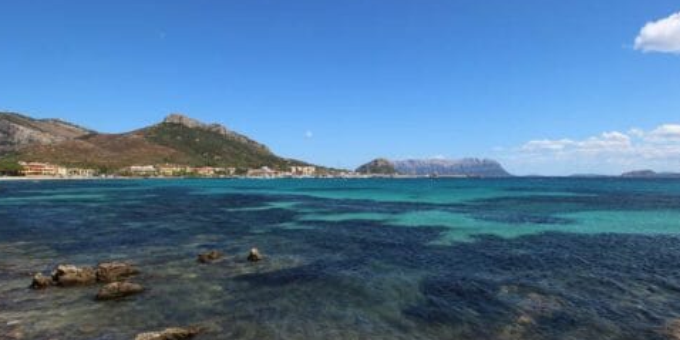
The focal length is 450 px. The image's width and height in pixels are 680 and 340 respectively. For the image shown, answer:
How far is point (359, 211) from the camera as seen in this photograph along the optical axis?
2969 inches

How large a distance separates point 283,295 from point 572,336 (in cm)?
1379

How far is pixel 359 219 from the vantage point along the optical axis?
61.4m

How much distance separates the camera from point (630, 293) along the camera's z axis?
22.2 metres

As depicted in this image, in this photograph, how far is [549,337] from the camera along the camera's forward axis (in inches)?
654

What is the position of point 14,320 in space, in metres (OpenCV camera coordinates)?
(-13.08, 6.15, 19.57)

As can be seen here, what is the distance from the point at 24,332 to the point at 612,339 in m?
22.5

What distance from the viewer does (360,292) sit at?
23864 mm

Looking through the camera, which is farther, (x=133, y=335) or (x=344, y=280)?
(x=344, y=280)

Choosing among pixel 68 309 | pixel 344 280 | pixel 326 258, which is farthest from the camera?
pixel 326 258

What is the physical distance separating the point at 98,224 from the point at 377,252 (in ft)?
119

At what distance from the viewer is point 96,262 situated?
32.0 m

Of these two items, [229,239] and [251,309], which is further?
[229,239]

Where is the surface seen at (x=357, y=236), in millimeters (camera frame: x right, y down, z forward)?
(1916, 6753, 44619)

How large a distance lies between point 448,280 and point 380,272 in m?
4.65

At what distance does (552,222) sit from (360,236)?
27.2 m

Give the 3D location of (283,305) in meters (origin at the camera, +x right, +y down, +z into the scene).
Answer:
(-2.60, 6.48, 21.65)

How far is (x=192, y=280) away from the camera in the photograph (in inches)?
1038

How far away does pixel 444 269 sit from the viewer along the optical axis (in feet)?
94.6

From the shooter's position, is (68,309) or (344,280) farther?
(344,280)

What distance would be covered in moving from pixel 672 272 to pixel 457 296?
15952mm

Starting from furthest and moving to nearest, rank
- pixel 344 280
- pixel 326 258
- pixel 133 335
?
pixel 326 258 > pixel 344 280 > pixel 133 335

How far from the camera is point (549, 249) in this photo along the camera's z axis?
3526 centimetres
